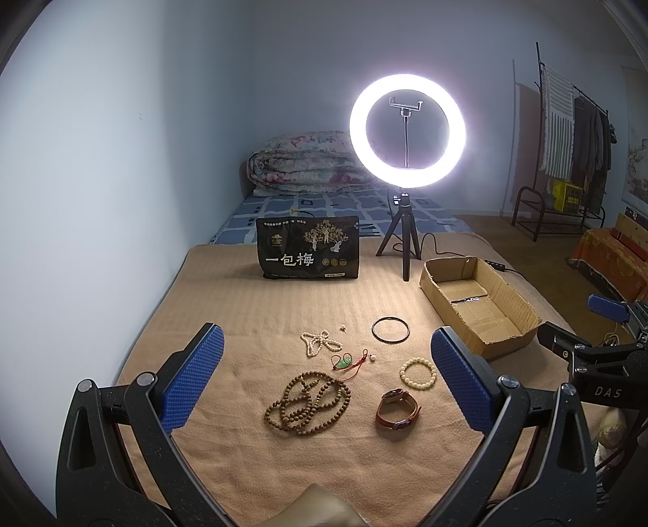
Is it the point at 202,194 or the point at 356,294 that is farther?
the point at 202,194

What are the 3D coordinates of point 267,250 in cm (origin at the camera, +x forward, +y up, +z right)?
(56.5, 1.3, -13.4)

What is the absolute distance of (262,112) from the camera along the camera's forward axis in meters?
1.474

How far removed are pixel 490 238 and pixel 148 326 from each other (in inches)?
76.25

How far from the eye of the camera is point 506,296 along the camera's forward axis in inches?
16.76

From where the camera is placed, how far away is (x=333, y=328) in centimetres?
44.6

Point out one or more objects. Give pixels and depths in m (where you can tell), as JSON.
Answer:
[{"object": "brown wooden bead necklace", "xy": [307, 403]}, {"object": "small tripod", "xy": [406, 234], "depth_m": 0.571}, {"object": "black bangle", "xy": [391, 329]}, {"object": "cream bead bracelet", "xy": [418, 372]}, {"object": "pearl string", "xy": [319, 344]}, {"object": "black snack bag", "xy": [307, 253], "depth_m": 0.568}]

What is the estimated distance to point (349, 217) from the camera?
537 mm

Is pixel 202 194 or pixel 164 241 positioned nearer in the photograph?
pixel 164 241

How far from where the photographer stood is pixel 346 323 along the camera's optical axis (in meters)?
0.456

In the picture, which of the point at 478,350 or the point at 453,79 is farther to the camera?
the point at 453,79

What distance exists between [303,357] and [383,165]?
0.419m

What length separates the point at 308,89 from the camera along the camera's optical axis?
4.625 ft

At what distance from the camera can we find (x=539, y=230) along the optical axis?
152.7cm

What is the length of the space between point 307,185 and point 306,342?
1.000 meters

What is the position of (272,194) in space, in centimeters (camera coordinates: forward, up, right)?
(126.4, 32.1, -27.6)

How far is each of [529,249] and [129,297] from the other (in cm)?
210.7

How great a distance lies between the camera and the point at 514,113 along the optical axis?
1.440 metres
